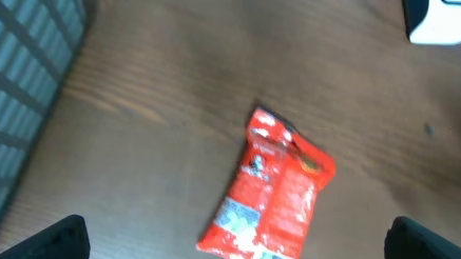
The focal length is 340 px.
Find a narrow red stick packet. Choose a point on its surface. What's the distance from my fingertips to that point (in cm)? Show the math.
Where the fingertips would meet: at (231, 235), depth ≈ 9.5 cm
Narrow red stick packet: at (256, 233), depth ≈ 35.9 cm
Forward = object depth - fingertip depth = 35.9 - 9.5 = 26.4 cm
Right of the fingertips ≈ 2.4 cm
Down from the fingertips ≈ 9.2 cm
Total distance = √(forward² + right² + down²) = √(26.4² + 2.4² + 9.2²) = 28.1 cm
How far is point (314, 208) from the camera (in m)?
0.407
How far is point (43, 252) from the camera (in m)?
0.076
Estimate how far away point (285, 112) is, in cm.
42.8
